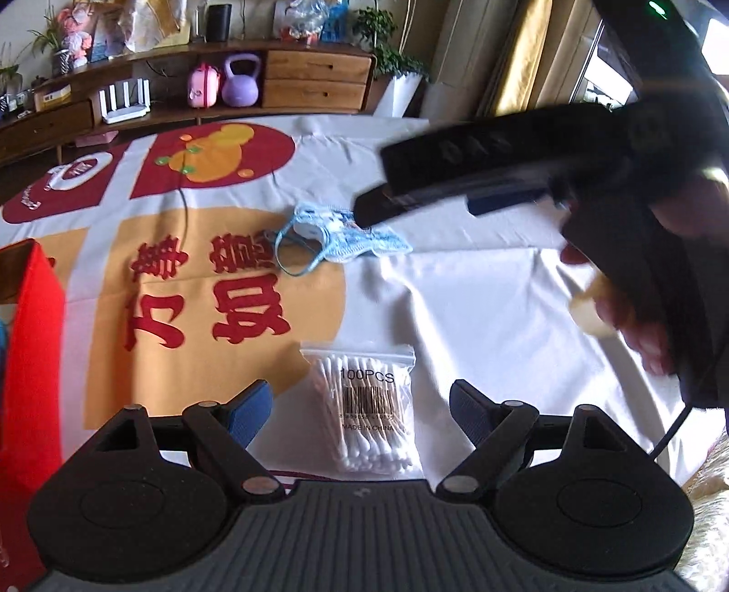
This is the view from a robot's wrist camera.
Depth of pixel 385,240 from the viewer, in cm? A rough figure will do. 30 centimetres
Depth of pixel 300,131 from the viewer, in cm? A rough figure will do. 47 centimetres
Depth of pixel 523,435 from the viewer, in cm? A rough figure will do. 8 centimetres
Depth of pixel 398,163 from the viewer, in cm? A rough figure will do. 10 centimetres
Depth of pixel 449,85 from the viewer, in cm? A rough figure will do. 150 centimetres
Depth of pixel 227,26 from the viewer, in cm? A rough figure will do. 115 centimetres
